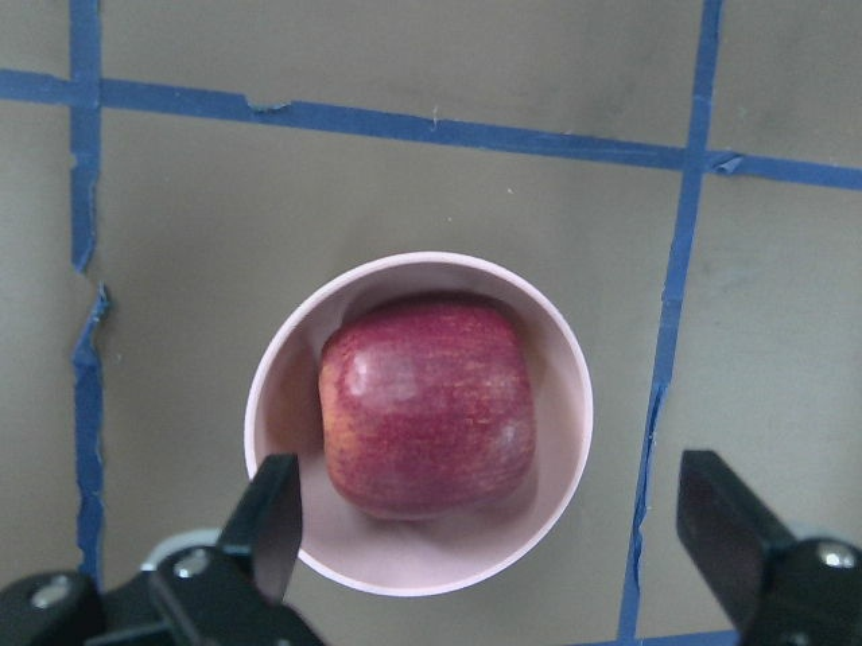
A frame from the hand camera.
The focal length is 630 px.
- Is the dark red apple thinner than 3 cm in width? Yes or no?
= no
- To be placed on the dark red apple, does the small deep pink bowl at x=441, y=555 have to go down or up in the frame?
= up
